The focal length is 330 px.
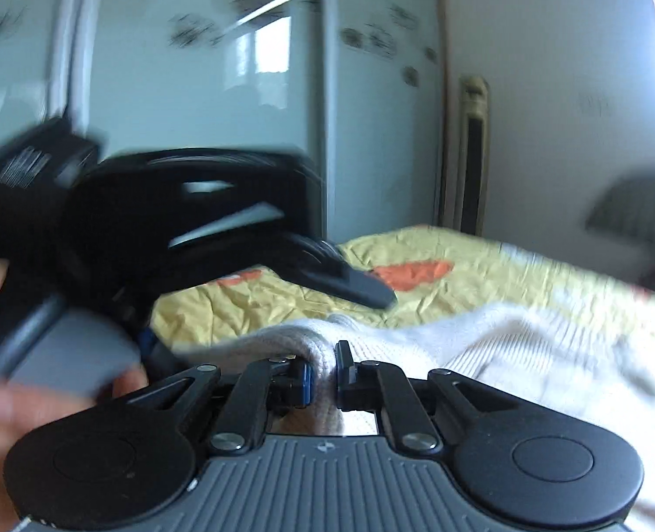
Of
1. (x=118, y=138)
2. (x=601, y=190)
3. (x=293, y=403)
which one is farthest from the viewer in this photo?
(x=601, y=190)

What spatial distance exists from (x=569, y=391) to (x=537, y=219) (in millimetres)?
1166

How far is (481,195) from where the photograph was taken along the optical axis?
1268 mm

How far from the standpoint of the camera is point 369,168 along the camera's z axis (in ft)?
3.718

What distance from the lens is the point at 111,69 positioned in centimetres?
49.9

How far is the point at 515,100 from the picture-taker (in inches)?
43.71

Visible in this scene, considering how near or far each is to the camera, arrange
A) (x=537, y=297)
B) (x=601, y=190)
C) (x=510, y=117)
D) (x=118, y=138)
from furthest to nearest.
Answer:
1. (x=510, y=117)
2. (x=601, y=190)
3. (x=118, y=138)
4. (x=537, y=297)

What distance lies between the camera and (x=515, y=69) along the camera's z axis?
106.7 cm

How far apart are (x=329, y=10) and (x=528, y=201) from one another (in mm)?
1070

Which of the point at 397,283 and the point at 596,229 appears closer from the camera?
the point at 397,283

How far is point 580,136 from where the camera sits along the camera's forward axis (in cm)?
96.6

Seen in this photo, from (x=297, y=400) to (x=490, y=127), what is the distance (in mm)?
1474

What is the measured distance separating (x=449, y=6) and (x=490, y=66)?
1.322 feet

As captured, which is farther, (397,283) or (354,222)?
(354,222)

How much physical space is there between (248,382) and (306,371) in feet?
0.072

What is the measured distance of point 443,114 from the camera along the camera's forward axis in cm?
138.4

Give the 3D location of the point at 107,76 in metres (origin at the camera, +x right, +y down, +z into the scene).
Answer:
(-0.475, -0.414, 0.502)

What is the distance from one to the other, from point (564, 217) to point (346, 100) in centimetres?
99.5

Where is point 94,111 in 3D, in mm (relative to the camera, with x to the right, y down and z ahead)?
(-498, -334, 511)

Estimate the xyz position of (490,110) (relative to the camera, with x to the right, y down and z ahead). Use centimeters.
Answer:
(71.7, -68.6, 118.9)

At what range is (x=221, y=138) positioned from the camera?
0.764 meters

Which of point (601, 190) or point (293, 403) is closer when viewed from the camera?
point (293, 403)

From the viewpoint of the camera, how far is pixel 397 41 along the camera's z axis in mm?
1025
